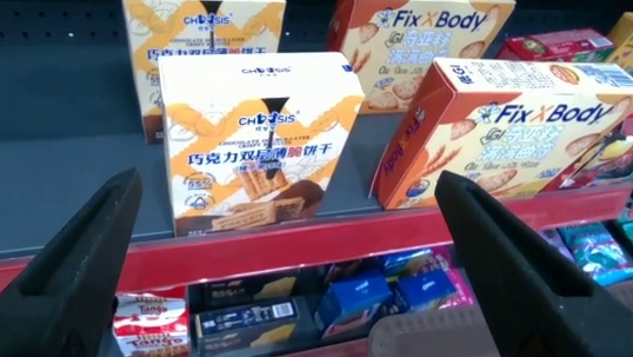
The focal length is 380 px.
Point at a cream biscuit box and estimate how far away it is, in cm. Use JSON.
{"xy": [247, 139], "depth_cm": 23.4}
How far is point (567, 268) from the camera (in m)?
0.08
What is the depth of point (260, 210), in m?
0.30
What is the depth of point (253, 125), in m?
0.23
